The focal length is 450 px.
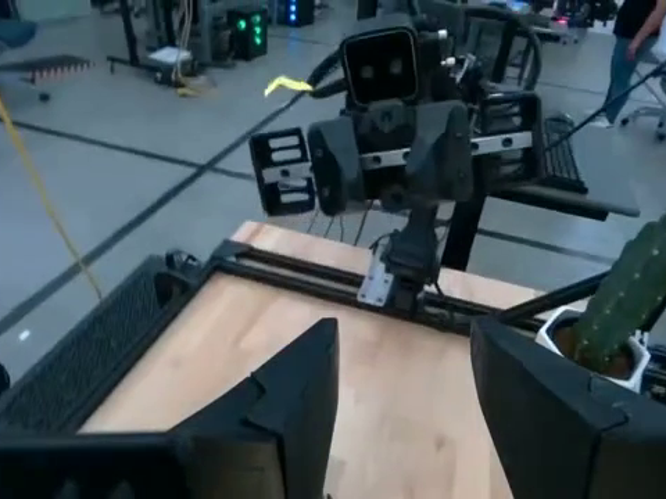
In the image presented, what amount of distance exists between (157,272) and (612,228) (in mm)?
2844

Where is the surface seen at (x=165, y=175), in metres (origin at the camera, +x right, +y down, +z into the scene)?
(-1.032, -0.460, 2.853)

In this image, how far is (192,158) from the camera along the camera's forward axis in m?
3.046

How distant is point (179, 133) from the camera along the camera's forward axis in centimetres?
335.2

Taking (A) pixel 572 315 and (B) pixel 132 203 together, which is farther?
(B) pixel 132 203

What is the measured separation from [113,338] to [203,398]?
505 mm

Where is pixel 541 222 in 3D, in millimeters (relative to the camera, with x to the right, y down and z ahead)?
(1311, -170, 2738)

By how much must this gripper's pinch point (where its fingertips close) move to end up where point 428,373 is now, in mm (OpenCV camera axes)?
(135, 178, 598)

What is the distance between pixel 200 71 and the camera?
451.9 cm

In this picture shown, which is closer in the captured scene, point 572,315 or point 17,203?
point 572,315

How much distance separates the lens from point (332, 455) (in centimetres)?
59.1

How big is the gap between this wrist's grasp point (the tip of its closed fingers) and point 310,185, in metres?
0.203

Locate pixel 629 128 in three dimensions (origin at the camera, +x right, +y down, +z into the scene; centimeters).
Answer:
(285.1, -116.9, 413.4)

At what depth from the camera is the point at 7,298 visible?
1935mm

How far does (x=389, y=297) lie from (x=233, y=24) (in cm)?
480.2

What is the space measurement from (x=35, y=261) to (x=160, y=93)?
230.2 cm

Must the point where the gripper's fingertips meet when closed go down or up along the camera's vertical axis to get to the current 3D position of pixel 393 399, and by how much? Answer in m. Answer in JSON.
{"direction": "down", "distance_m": 0.205}

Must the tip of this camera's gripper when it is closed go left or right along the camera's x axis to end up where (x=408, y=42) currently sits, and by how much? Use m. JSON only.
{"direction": "right", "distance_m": 0.029}

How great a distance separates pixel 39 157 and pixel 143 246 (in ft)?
4.067

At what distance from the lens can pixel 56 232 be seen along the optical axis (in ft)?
7.592

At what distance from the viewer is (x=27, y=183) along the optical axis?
2.664 meters

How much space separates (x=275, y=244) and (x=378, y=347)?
1.065 ft

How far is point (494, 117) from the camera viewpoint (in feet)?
0.890

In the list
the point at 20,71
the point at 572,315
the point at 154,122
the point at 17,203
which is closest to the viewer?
the point at 572,315

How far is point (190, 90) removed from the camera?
4.073 m

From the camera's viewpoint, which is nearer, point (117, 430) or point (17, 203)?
point (117, 430)

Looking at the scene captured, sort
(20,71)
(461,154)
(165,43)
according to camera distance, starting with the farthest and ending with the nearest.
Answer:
(165,43)
(20,71)
(461,154)
